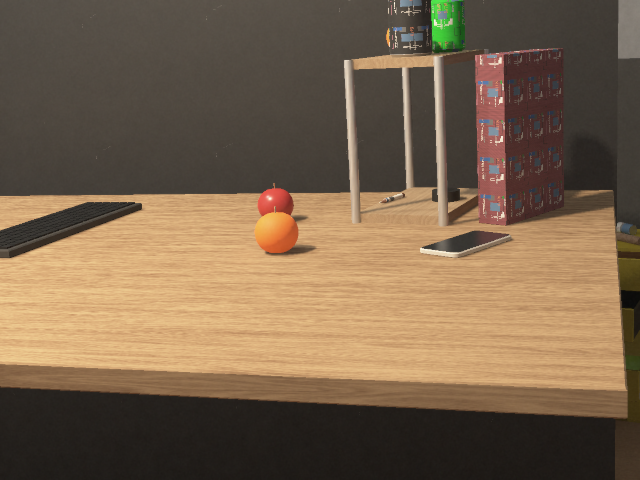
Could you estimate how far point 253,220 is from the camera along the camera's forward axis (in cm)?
183.1

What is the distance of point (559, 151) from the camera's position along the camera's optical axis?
1761mm

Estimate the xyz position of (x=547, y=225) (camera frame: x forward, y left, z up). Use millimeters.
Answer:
(1642, -378, 24)

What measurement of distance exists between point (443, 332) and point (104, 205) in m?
1.065

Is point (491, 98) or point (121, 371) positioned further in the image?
point (491, 98)

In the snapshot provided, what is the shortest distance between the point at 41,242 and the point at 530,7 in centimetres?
112.7

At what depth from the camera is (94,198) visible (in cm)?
219.4

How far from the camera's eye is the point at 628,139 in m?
3.231

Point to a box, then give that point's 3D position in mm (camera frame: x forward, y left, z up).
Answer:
(519, 134), at (1657, -334, 177)

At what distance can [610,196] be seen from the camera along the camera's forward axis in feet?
6.134

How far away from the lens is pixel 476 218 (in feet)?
5.685

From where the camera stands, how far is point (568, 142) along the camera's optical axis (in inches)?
84.36

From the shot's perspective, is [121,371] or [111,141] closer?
[121,371]

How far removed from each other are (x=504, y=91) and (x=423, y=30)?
0.183 meters

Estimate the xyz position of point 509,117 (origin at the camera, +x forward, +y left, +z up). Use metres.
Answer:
(1.629, -0.312, 0.202)

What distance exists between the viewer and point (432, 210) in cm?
174.3

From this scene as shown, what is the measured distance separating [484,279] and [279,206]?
0.547 m

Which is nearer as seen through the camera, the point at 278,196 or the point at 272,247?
the point at 272,247
